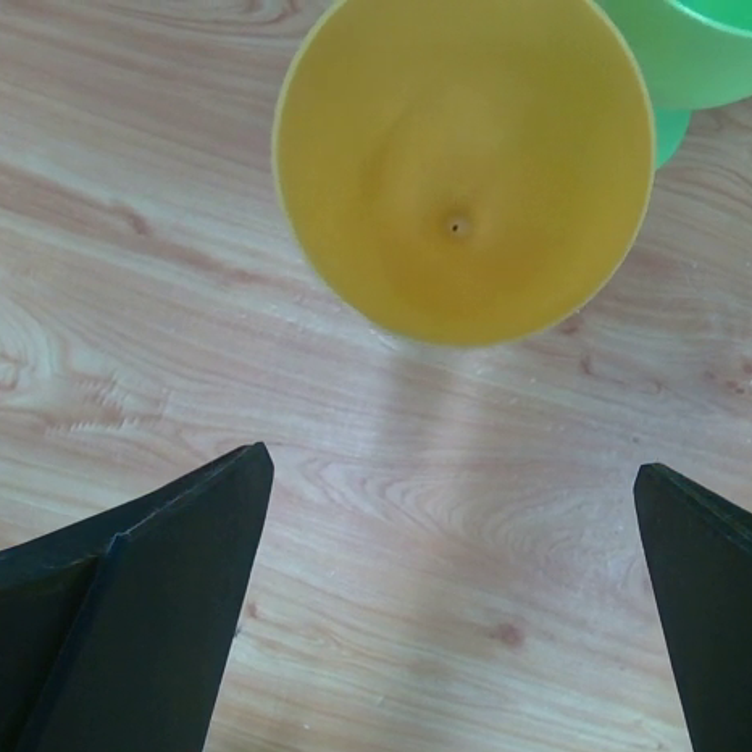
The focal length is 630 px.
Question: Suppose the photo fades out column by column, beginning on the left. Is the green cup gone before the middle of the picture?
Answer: No

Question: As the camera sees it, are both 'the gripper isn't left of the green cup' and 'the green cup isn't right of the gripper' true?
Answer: No

